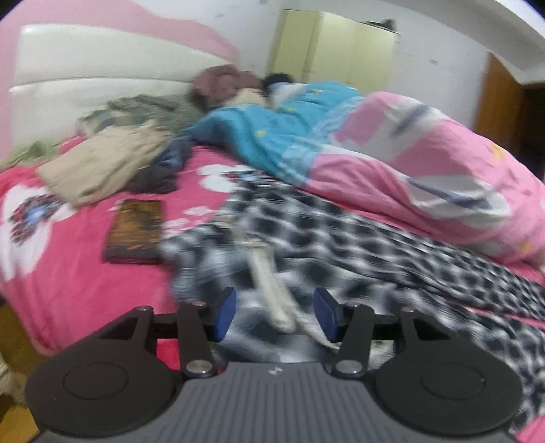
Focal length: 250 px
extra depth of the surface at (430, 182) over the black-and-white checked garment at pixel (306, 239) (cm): 15.9
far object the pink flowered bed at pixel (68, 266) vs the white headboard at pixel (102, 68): white headboard
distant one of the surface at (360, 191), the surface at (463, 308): surface at (360, 191)
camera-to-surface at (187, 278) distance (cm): 23.9
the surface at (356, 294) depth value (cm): 28.7
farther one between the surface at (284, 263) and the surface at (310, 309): surface at (284, 263)
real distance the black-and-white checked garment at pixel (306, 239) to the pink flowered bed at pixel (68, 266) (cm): 33.1
